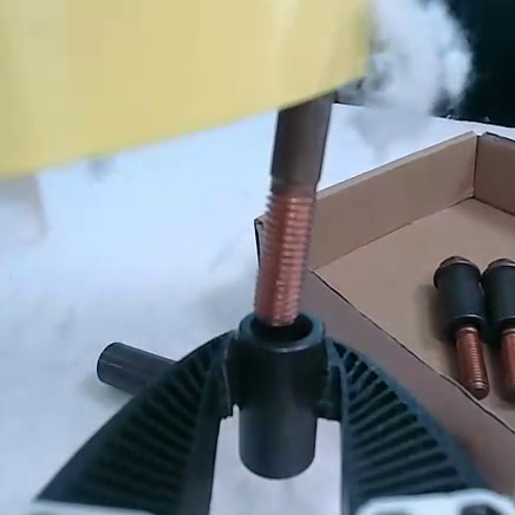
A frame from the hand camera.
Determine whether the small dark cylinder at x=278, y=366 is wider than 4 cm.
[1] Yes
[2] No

2

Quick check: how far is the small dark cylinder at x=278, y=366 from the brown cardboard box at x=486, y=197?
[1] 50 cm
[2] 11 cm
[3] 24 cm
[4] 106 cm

3

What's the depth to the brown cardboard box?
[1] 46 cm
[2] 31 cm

2

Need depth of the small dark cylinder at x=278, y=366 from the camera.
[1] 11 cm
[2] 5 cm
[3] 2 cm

1

